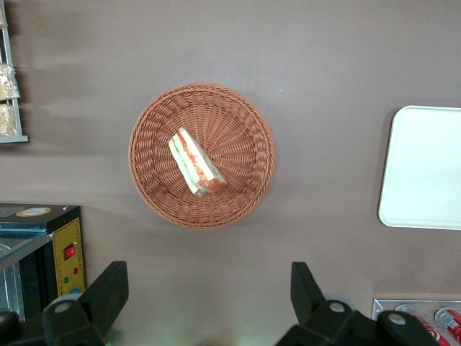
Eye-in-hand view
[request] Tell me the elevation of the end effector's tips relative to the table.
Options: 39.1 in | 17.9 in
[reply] 17.9 in
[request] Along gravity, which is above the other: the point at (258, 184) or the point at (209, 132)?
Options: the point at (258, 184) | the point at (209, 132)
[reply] the point at (258, 184)
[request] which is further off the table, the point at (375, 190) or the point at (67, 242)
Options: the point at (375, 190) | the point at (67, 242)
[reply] the point at (67, 242)
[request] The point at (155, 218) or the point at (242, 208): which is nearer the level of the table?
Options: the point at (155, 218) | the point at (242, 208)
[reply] the point at (155, 218)
